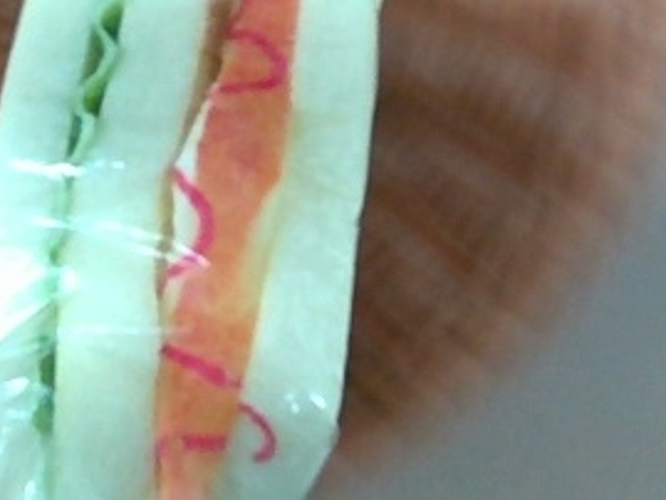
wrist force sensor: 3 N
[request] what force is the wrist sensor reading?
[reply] 3 N
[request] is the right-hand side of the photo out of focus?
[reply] yes, it's blurry
[request] please estimate depth for the sandwich near column 167, row 332
Answer in a sentence.
[reply] The camera is 0.108 m from the sandwich near column 167, row 332.
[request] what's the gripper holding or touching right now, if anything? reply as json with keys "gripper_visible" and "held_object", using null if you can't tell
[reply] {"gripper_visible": false, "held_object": null}
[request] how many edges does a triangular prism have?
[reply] nine edges
[request] Point column 18, row 263 is less than 0.082 m from camera, true?
[reply] No.
[request] Which one is farther, camera-wise: point column 563, row 23 or point column 97, row 134? Answer in a sentence.
[reply] Point column 563, row 23 is more distant.
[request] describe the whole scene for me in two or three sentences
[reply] a sandwich in shiny clear wrap fills the left side, with pale bread, a green leafy layer and an orange-red filling. there are curvy pink marks over the filling. behind it is a blurry brown thing that looks woven, with a plain grey area at the lower right.
